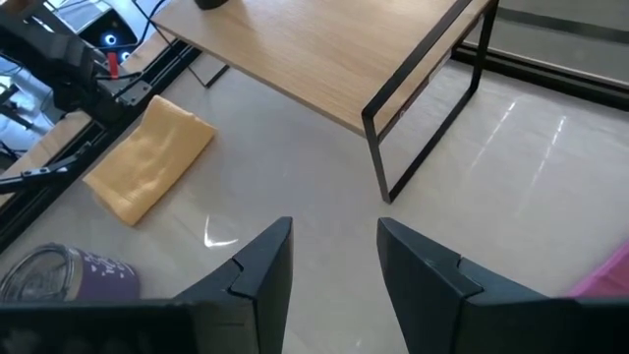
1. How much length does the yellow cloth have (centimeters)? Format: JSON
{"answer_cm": 18.6}
